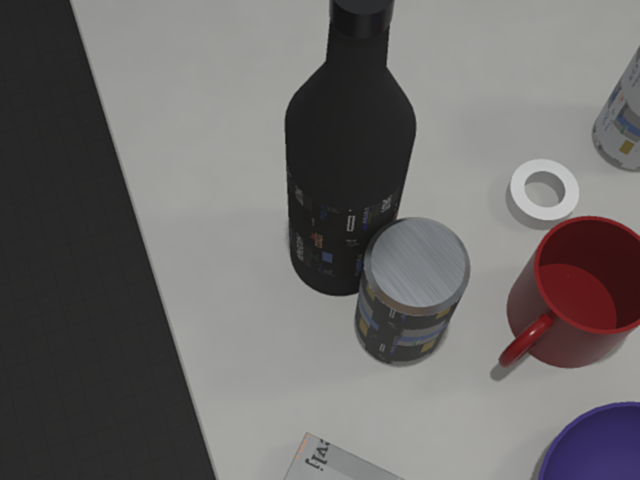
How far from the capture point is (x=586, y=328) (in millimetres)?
544

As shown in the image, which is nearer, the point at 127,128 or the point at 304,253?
the point at 304,253

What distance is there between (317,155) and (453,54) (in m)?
0.313

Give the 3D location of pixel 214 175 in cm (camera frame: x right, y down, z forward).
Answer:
(-8.5, -5.2, 67.9)

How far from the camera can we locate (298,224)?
0.555 metres

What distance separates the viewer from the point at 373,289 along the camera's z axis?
1.689 feet

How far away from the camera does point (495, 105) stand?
2.328 feet

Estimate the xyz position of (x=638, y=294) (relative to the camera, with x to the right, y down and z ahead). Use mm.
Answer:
(223, 38, 589)

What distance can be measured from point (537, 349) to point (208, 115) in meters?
0.323

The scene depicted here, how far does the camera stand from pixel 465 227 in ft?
2.177

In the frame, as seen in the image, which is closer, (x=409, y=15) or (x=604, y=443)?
(x=604, y=443)

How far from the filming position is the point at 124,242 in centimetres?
148.6

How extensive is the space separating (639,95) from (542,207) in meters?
0.107

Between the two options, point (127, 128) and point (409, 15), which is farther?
point (409, 15)

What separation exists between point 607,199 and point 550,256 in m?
0.086

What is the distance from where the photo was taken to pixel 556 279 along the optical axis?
64.3 centimetres

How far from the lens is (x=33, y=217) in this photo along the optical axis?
150.3cm

